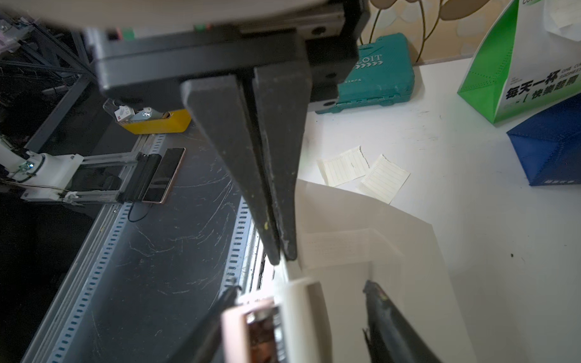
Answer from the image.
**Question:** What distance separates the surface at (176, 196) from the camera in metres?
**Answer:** About 0.593 meters.

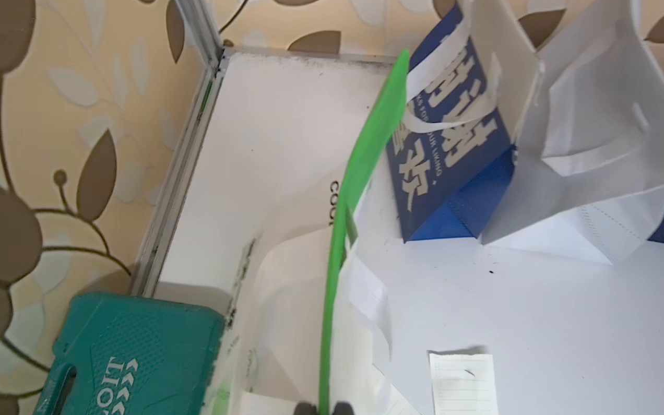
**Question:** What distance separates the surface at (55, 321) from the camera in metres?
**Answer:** About 0.382 meters.

